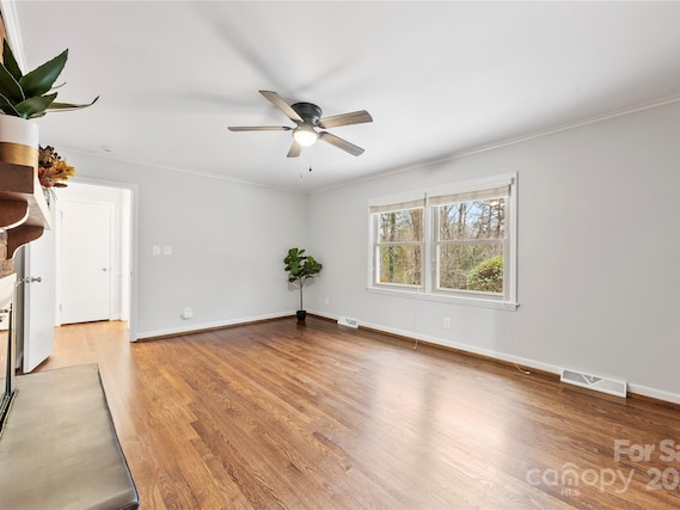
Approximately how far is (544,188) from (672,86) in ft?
3.61

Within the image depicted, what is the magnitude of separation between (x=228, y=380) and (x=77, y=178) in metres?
3.01

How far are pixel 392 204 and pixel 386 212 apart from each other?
17 centimetres

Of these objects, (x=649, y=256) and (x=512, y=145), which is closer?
(x=649, y=256)

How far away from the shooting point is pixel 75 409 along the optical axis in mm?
1442

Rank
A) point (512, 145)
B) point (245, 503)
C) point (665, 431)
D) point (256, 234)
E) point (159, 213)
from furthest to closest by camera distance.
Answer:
point (256, 234), point (159, 213), point (512, 145), point (665, 431), point (245, 503)

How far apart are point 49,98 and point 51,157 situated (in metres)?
0.86

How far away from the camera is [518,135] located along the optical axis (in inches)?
125

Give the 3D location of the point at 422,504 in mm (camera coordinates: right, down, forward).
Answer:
(397, 1192, 1513)

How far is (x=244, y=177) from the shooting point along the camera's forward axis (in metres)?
5.05

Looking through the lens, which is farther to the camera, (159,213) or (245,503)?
(159,213)

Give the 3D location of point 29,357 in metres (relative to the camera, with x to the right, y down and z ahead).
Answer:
(-2.94, 0.98, 3.20)

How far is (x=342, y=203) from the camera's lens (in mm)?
5442

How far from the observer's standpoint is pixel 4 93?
1028 mm

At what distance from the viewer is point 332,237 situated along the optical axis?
5618 mm

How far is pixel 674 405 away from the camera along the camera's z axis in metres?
2.35

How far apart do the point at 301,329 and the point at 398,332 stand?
1.51 m

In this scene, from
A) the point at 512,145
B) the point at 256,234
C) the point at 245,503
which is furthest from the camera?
the point at 256,234

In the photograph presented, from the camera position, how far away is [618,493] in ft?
5.05

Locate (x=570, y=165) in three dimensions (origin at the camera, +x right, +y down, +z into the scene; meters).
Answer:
(2.16, -0.84, 2.90)

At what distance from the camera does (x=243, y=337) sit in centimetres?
452

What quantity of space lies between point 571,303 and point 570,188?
1082 mm

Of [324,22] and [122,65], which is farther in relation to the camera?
[122,65]
